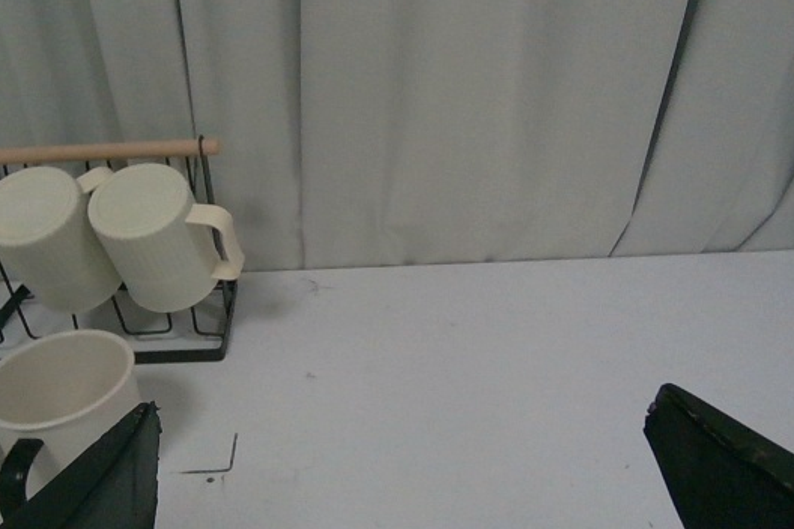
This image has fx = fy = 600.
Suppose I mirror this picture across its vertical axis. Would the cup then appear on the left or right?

right

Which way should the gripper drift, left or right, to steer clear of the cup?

right

